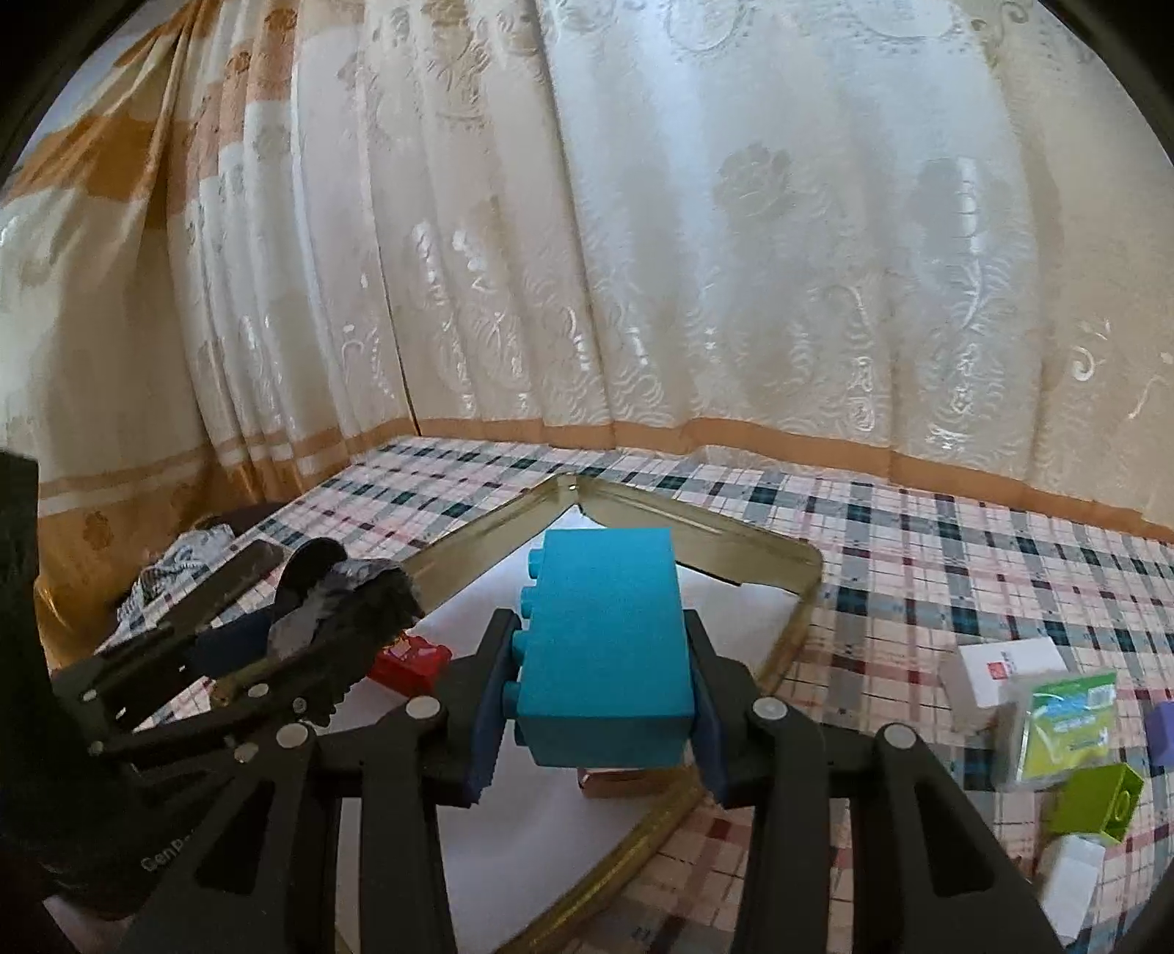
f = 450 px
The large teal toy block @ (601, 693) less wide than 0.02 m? nope
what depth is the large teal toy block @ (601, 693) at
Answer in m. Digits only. 0.088
